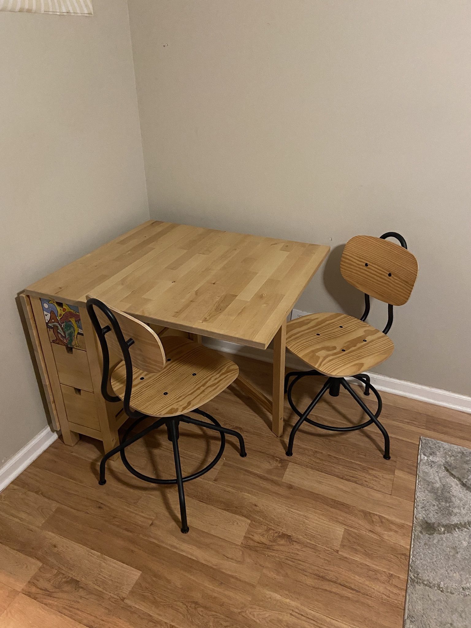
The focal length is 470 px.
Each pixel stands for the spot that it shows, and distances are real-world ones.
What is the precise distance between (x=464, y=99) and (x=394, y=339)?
3.58 feet

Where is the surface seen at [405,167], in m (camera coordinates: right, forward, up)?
(0.72, 2.00, 0.62)

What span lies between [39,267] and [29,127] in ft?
1.78

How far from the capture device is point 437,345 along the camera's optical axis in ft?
7.43

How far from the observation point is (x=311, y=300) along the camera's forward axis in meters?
2.48

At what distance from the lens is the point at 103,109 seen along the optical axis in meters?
2.17

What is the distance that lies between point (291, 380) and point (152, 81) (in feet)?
5.45

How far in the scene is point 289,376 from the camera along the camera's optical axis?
250 centimetres

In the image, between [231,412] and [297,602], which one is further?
[231,412]

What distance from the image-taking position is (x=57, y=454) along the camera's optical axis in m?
2.11

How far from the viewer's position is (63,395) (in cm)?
202

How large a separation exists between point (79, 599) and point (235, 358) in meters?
1.45

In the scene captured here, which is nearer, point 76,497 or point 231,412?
point 76,497

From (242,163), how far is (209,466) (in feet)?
4.62

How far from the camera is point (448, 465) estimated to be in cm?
203

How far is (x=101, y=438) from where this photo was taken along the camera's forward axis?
2037mm

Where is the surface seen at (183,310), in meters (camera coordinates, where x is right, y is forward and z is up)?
(-0.18, 1.67, 0.01)

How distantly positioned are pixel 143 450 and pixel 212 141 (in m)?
1.50

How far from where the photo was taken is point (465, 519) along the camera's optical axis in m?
1.79

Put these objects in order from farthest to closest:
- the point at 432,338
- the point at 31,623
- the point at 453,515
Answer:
the point at 432,338
the point at 453,515
the point at 31,623

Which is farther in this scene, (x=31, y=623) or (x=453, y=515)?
(x=453, y=515)

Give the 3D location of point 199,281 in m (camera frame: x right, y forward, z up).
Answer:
(-0.14, 1.88, 0.13)

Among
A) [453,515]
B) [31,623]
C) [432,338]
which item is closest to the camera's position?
[31,623]
